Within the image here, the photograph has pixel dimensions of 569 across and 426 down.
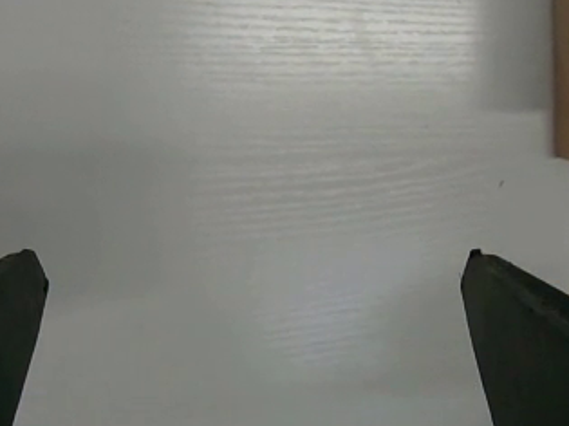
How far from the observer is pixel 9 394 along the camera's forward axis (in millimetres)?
135

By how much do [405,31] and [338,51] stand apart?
0.034 m

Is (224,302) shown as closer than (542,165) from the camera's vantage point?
Yes

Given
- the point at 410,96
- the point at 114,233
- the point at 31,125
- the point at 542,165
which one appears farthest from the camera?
the point at 542,165

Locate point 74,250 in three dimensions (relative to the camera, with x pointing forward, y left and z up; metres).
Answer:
(0.313, 0.093, -0.016)

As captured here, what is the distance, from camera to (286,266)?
1.121ft

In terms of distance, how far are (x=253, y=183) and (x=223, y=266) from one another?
4.2 centimetres

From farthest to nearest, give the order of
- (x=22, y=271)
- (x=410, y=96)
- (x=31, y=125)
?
(x=410, y=96)
(x=31, y=125)
(x=22, y=271)

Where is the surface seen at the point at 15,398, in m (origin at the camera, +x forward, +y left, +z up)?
(0.139, 0.052, -0.036)

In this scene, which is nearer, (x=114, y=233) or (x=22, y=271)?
(x=22, y=271)

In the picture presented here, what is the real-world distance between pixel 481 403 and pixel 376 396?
0.063 metres

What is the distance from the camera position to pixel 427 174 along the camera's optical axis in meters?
0.350

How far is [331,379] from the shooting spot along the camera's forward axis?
36.3 cm

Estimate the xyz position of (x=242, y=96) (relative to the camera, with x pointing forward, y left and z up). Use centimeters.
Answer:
(31.6, 1.9, 5.2)

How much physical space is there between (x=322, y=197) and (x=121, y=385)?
0.129 meters

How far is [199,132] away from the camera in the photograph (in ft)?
1.033

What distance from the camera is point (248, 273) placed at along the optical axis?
0.337 m

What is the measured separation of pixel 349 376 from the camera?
0.366 m

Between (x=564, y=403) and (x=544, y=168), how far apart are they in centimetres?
28.8

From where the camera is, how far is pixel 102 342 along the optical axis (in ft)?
1.071

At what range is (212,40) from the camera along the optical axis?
30.6 centimetres

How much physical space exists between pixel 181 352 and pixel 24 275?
204mm

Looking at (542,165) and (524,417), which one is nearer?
(524,417)
